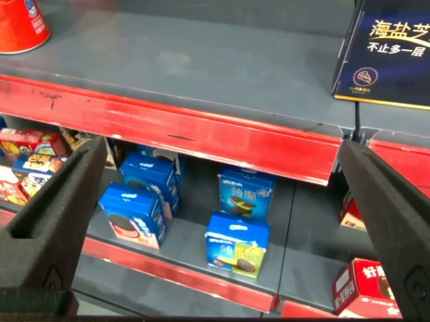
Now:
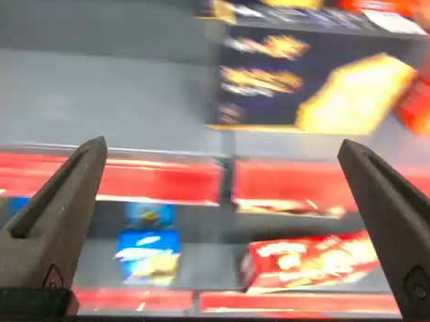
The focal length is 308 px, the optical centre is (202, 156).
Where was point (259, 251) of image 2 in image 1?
[366, 270]
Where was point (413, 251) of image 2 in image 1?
on the gripper
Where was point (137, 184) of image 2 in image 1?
[239, 147]
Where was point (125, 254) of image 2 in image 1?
[212, 236]
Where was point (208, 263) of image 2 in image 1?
[297, 270]
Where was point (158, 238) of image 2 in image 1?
[246, 228]
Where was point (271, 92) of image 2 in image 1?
[421, 49]
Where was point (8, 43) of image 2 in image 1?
[141, 10]
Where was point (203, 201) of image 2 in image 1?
[310, 178]
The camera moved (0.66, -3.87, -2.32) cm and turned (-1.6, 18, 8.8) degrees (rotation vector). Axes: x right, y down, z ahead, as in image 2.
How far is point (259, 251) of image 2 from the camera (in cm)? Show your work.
In image 1: (366, 270)
Lens distortion: small
With the camera's turn undone = (366, 270) rotated by (1.6, -18, -8.8) degrees = (268, 232)
Parallax in y = 232 − 251 = -19 px
Pixels from centre = 232 − 156 = 76 px
Depth = (focal length × move down − pixels from centre × move ahead) ÷ parallax = (308 × (-3.87) − 76 × (-2.32)) ÷ (-19) = (-1191.96 − (-176.32)) ÷ (-19) = -1015.64 ÷ (-19) = 53.5 cm
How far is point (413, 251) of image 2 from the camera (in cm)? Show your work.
In image 1: it moves with the camera, so can't triangulate
Depth ≈ 8.0 cm
